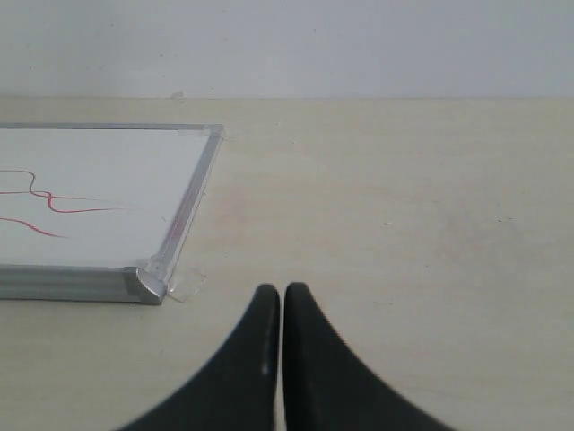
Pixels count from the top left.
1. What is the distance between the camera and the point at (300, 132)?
Somewhere near 0.568 meters.
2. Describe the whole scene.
A white board with a grey frame and a few thin red or pink lines on it lies on the left side of a plain, light tan surface. The rest of the surface is mostly empty, with a pale wall behind it. Two dark, pointed gripper fingers reach in from the bottom of the view.
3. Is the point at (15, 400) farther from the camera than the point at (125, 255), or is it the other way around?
That would be the point at (125, 255).
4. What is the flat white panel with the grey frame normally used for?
It looks like a whiteboard, which is normally used for writing or drawing on with erasable markers.
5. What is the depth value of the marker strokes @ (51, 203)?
0.431 meters from the camera.
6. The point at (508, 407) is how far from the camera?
I'd say 0.262 meters.
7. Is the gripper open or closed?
Closed, or nearly closed.
